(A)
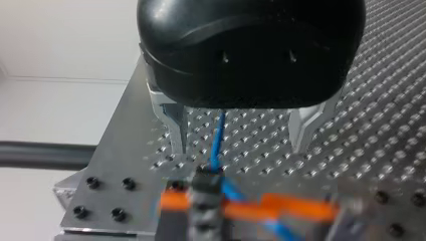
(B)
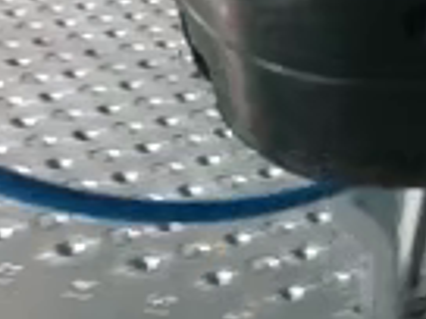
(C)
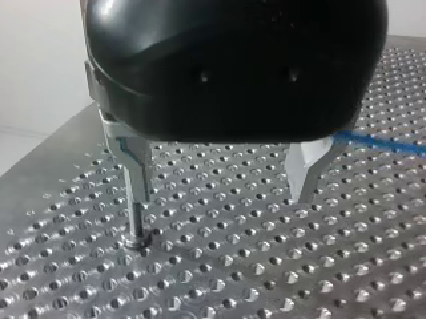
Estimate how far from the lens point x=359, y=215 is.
296mm.
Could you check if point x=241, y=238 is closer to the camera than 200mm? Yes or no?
No.
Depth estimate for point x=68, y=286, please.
233mm.
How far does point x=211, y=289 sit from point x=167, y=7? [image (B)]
195mm.
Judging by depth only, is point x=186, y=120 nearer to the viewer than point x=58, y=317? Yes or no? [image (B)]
No.
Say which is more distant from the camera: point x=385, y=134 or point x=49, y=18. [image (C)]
Point x=49, y=18.
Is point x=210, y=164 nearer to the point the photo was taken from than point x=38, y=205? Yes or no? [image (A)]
Yes.
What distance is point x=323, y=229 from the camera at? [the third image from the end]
234mm.
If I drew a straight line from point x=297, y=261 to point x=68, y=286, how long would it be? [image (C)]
141mm.
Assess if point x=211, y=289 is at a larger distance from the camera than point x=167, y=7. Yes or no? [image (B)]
No.
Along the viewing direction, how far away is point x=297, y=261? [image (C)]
258mm.
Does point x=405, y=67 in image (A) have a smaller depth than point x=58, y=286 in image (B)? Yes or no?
No.
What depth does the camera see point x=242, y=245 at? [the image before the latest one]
274mm.
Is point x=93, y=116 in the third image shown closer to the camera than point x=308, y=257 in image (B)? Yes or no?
No.
